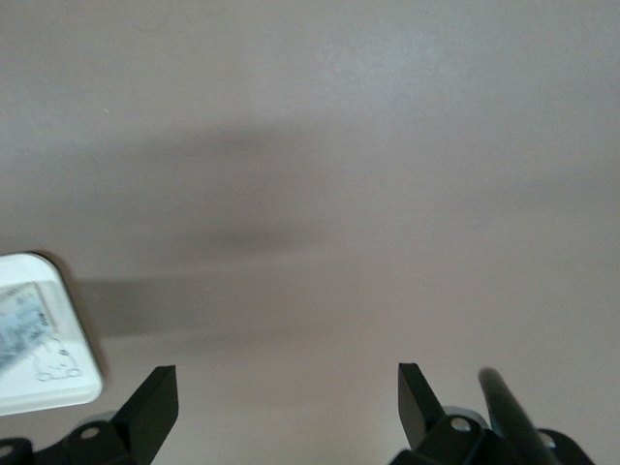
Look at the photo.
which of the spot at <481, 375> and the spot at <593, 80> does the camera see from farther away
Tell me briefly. The spot at <481, 375> is further away.
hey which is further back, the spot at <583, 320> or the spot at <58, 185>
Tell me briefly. The spot at <583, 320>, by depth.
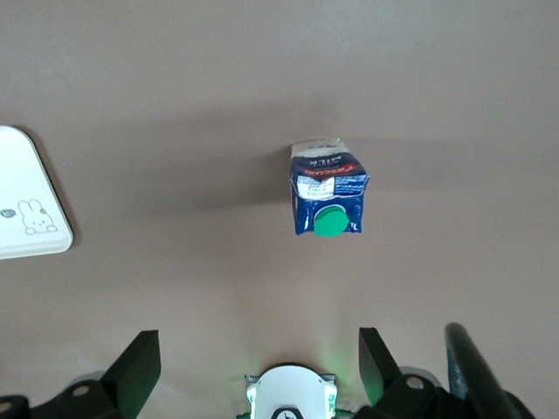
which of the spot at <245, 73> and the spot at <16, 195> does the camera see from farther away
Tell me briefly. The spot at <16, 195> is further away.
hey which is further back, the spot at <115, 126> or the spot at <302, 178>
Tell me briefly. The spot at <115, 126>, by depth.
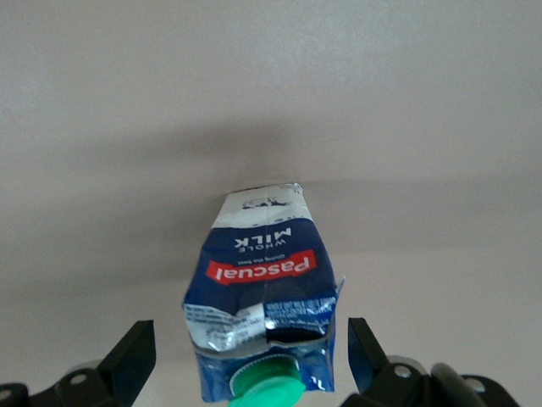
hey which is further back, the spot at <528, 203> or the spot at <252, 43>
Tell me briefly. The spot at <528, 203>, by depth.
